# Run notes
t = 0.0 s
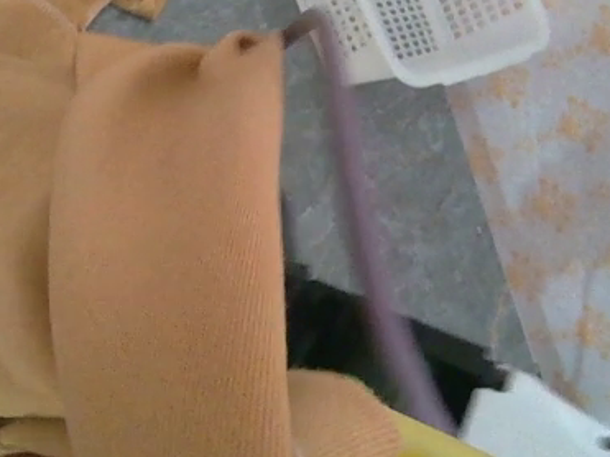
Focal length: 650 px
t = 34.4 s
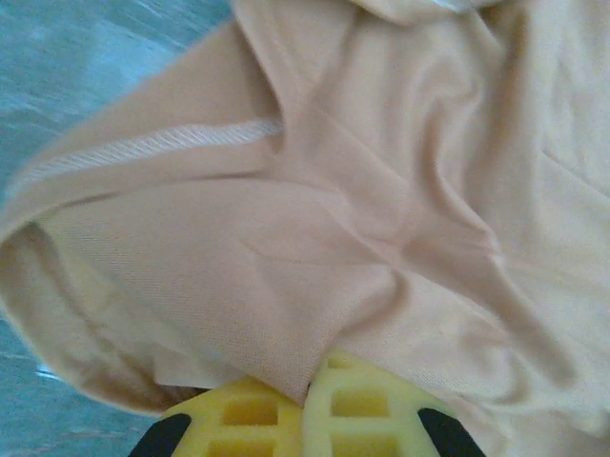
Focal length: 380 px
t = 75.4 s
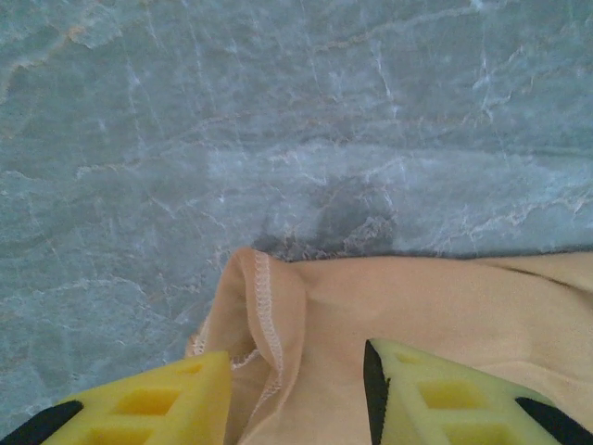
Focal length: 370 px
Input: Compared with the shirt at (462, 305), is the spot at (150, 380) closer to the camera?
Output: Yes.
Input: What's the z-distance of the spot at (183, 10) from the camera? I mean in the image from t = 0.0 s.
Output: Roughly 51cm.
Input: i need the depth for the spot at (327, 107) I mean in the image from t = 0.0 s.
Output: Roughly 58cm.
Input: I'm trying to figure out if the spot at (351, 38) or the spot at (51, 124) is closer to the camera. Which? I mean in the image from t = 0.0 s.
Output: The spot at (51, 124), it seems.
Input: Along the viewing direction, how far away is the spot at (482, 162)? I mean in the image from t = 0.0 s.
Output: It's 76cm away.
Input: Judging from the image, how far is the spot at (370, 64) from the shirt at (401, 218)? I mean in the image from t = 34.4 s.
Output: Approximately 6cm.
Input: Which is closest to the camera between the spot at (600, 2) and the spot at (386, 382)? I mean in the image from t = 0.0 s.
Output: The spot at (386, 382) is closest.
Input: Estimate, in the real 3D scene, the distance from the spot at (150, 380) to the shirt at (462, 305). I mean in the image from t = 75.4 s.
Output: About 13cm.
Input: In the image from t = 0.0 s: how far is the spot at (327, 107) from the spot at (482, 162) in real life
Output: Straight line: 26cm.
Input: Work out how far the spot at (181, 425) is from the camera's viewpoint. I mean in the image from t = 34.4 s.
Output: Roughly 6cm.
